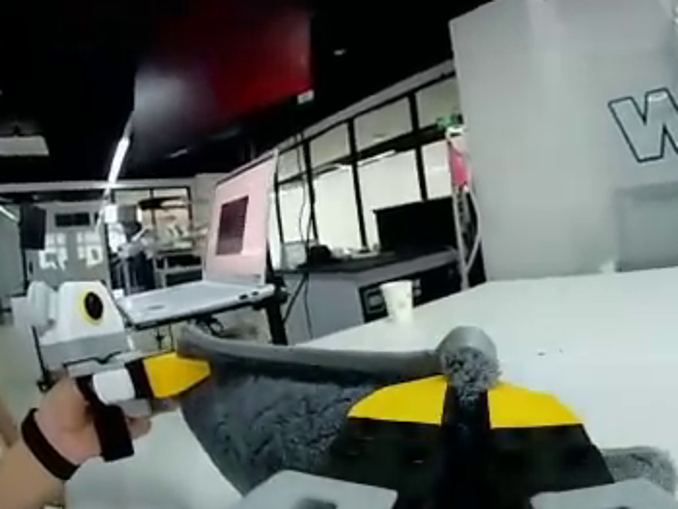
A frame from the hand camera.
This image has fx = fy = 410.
Q1. please estimate depth for the surface at (x=597, y=4)
A1. approximately 1.97 m

Q2. If you measured straight from the surface at (x=677, y=39) to the surface at (x=651, y=28) with a ruler, what would you get?
A2. approximately 0.55 m

Q3. Estimate the real-world distance between the surface at (x=391, y=169) and the surface at (x=597, y=4).
A3. approximately 2.72 m

